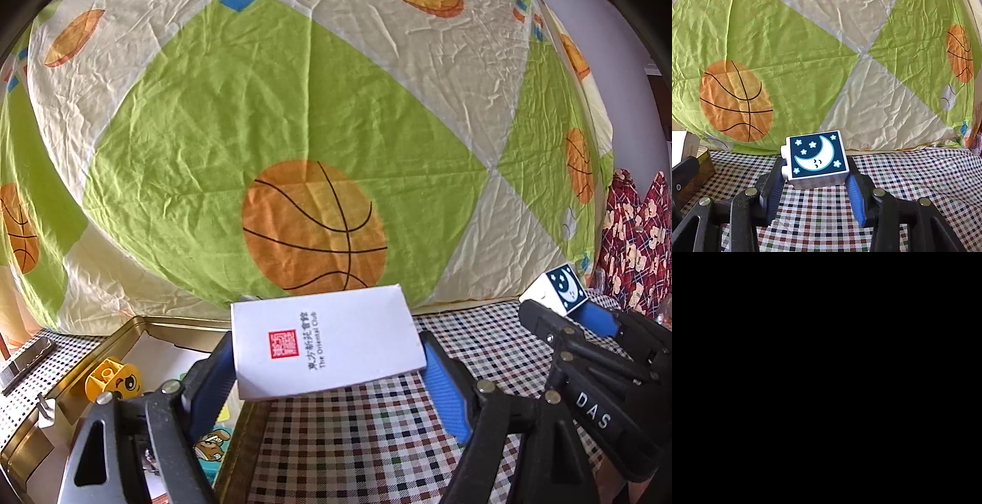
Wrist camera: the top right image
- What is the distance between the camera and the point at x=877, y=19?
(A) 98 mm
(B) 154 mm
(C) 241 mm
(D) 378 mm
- (C)
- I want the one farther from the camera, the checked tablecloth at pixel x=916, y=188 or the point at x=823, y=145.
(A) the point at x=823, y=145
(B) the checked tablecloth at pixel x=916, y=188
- (B)
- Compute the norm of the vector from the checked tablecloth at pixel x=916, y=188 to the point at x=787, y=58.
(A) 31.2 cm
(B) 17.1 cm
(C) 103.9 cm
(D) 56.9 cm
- (A)
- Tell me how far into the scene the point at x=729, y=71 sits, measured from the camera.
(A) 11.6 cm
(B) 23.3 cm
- (B)
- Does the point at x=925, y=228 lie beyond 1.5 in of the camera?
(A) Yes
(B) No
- (A)
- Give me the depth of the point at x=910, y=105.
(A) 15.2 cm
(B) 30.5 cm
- (B)
